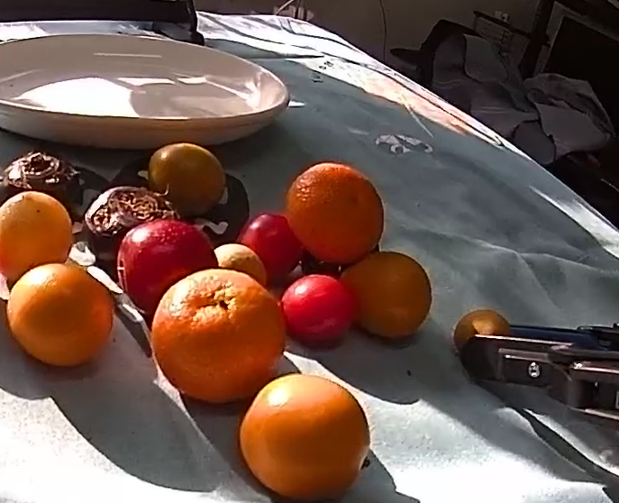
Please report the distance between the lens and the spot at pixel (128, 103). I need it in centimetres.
roughly 40.3 cm
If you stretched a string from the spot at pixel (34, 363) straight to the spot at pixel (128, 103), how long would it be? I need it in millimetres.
roughly 278 mm
